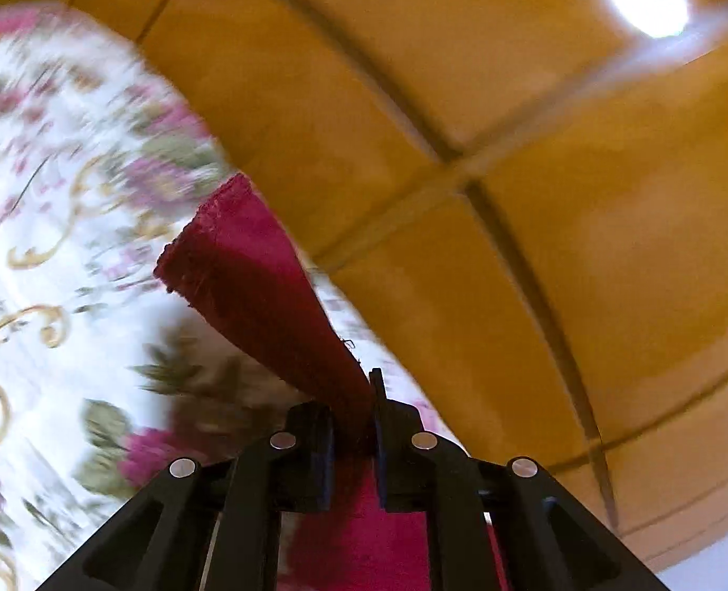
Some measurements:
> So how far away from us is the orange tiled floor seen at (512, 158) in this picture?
About 24.2 cm
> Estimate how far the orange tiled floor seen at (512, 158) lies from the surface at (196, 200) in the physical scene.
About 25.8 cm
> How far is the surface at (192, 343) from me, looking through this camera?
About 16.2 cm
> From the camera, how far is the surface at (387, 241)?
About 31.5 cm
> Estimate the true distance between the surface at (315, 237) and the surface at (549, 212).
About 23.3 cm
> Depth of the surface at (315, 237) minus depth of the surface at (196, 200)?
About 12.2 cm
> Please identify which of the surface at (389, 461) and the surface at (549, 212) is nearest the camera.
The surface at (389, 461)
